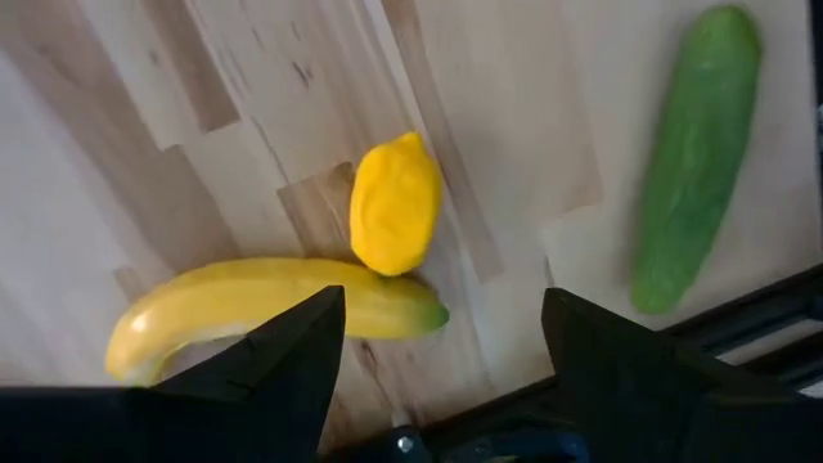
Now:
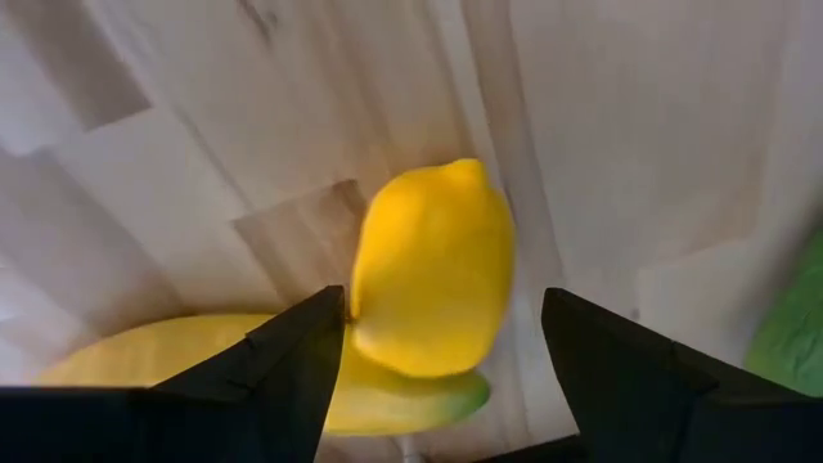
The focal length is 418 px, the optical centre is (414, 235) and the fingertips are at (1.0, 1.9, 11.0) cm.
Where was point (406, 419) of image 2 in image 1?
[388, 318]
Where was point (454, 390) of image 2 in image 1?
[417, 299]
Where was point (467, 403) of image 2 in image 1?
[428, 312]
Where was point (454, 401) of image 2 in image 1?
[421, 310]
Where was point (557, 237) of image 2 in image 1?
[479, 200]
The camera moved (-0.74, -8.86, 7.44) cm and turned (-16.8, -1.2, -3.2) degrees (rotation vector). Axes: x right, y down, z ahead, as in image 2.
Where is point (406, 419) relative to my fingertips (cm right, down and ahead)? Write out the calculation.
Match in image 1: (388, 318)
Lens distortion: small
Corrected for the turn = (388, 318) rotated by (16.8, 1.2, 3.2) degrees = (396, 193)
Parallax in y = 193 - 419 = -226 px
Pixels from centre = 193 - 235 = -42 px
Depth = (focal length * move down - pixels from centre * move ahead) / parallax = (418 * (-8.86) - (-42) * 7.44) / (-226) = (-3703.48 - (-312.48)) / (-226) = -3391 / (-226) = 15.0 cm
Right of the camera = (x - centre x) * depth / focal length = (406 - 414) * 15.0 / 418 = -0.3 cm
Down from the camera = (y - centre y) * depth / focal length = (419 - 235) * 15.0 / 418 = 6.6 cm
Offset = (right, down, depth) - fingertips = (-0.3, 6.6, 15.0) - (1.0, 1.9, 11.0) = (-1.3, 4.7, 4.0) cm
Between the fingers? no
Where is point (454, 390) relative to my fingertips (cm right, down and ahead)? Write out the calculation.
Match in image 1: (417, 299)
Lens distortion: small
Corrected for the turn = (417, 299) rotated by (16.8, 1.2, 3.2) degrees = (426, 176)
Parallax in y = 176 - 390 = -214 px
Pixels from centre = 176 - 235 = -59 px
Depth = (focal length * move down - pixels from centre * move ahead) / parallax = (418 * (-8.86) - (-59) * 7.44) / (-214) = (-3703.48 - (-438.96)) / (-214) = -3264.52 / (-214) = 15.3 cm
Right of the camera = (x - centre x) * depth / focal length = (454 - 414) * 15.3 / 418 = 1.5 cm
Down from the camera = (y - centre y) * depth / focal length = (390 - 235) * 15.3 / 418 = 5.7 cm
Offset = (right, down, depth) - fingertips = (1.5, 5.7, 15.3) - (1.0, 1.9, 11.0) = (0.5, 3.8, 4.3) cm
Between the fingers? no
